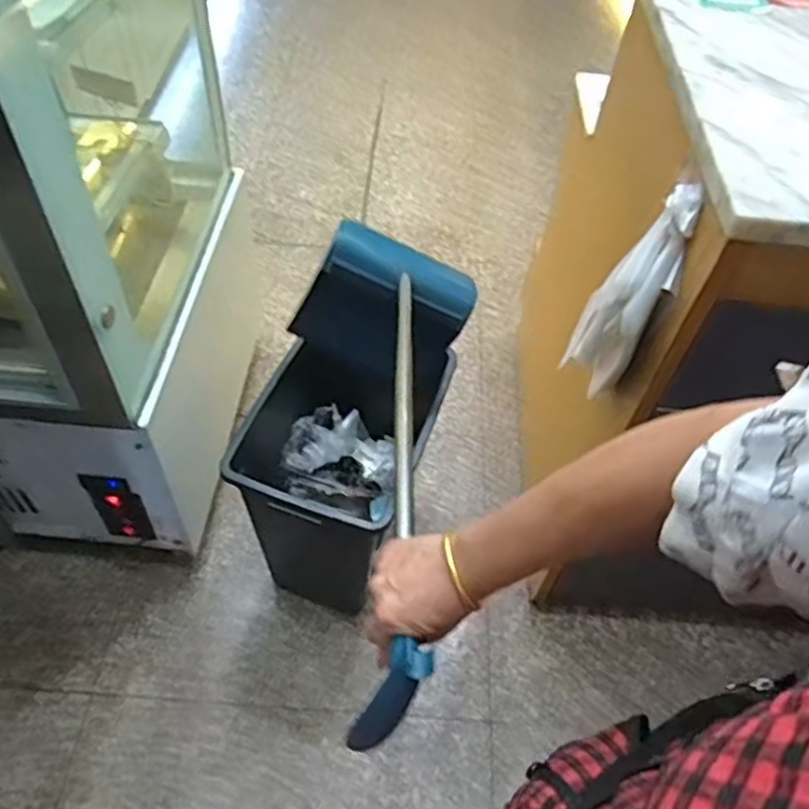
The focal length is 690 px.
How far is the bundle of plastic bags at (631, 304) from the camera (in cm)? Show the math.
Opposite edges: (701, 185), (586, 368)
Real size ≈ 25.6 cm
Size in pixels = √((701 − 586)² + (368 − 185)²) = 216 px
Depth = focal length × real size / size in pixels = 690 × 25.6 / 216 = 81.8 cm
